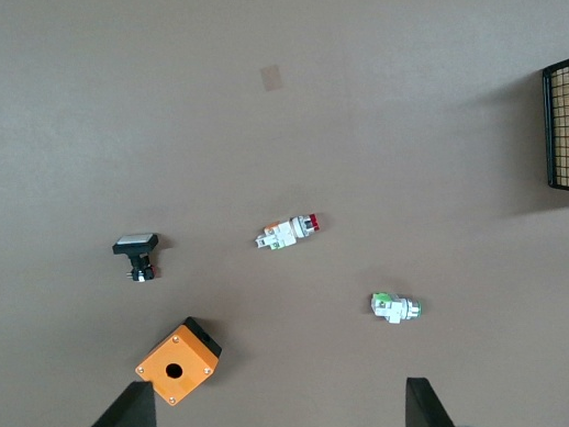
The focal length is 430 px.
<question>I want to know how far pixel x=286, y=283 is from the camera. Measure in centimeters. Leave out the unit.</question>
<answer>59.6</answer>
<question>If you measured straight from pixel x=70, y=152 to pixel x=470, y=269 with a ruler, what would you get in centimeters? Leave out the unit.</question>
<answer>56.5</answer>
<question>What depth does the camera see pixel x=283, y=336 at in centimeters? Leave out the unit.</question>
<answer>60.9</answer>
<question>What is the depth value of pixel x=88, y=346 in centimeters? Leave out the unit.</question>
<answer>62.4</answer>
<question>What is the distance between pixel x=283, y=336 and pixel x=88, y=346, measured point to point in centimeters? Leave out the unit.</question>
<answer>28.4</answer>
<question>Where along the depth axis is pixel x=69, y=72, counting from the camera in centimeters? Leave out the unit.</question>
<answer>56.2</answer>
